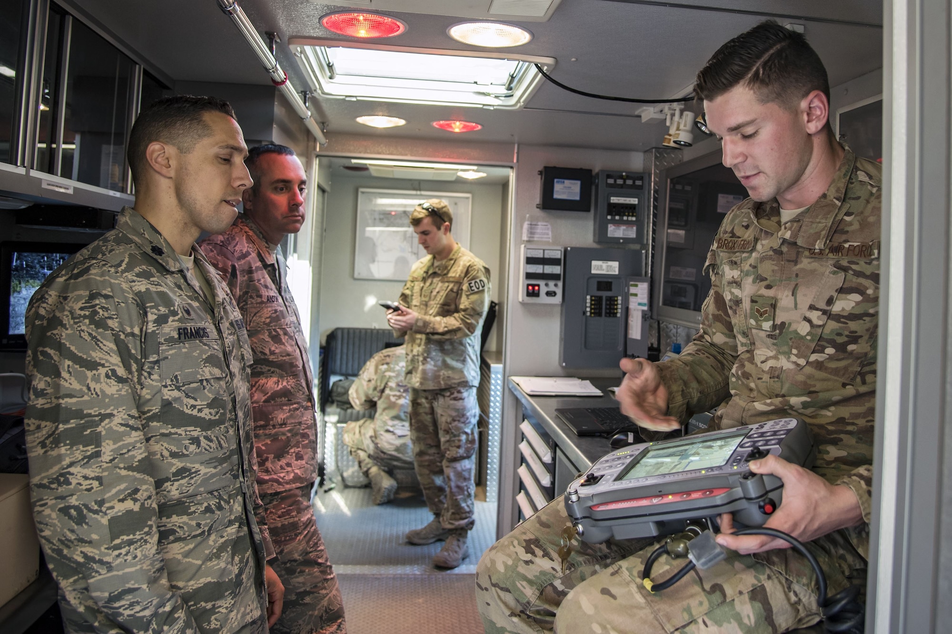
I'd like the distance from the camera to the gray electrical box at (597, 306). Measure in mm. 2710 millimeters
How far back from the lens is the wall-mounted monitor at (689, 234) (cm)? 242.2 centimeters
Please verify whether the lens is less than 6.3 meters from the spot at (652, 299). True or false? true
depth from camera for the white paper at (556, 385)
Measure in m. 2.532 meters
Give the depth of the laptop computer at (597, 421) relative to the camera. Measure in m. 2.040 meters
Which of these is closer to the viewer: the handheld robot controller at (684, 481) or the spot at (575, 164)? the handheld robot controller at (684, 481)
